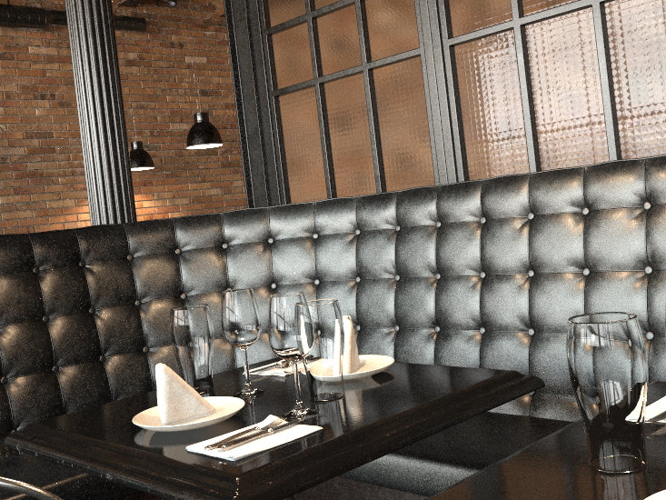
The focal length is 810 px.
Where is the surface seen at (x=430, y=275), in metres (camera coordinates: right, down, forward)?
(0.33, 0.09, 2.71)

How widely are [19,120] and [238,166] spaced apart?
8.15 ft

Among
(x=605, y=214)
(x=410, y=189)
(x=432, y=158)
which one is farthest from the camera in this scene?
(x=432, y=158)

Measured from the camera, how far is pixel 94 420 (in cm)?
180

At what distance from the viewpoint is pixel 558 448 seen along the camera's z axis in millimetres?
1239

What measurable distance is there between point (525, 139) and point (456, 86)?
1.23ft

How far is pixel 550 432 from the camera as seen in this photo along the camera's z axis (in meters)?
2.17

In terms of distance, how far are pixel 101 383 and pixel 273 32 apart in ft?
6.20

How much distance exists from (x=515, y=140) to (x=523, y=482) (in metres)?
2.04

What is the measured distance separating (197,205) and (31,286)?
5876mm

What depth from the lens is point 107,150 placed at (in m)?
3.50

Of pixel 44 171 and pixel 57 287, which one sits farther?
pixel 44 171

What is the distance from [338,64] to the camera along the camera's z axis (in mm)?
3582

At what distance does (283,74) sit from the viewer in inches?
152

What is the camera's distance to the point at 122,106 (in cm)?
358

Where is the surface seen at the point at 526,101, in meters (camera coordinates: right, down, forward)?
(0.70, -0.54, 2.90)

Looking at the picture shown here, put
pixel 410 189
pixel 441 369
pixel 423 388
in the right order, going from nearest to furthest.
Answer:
pixel 423 388 → pixel 441 369 → pixel 410 189

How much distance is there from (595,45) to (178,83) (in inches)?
252

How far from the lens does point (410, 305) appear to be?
2739 mm

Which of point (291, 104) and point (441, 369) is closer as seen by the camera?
point (441, 369)

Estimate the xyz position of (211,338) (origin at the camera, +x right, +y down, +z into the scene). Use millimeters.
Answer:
(-295, 214, 1963)

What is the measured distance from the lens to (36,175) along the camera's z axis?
24.3 ft

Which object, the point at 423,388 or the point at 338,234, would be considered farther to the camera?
the point at 338,234
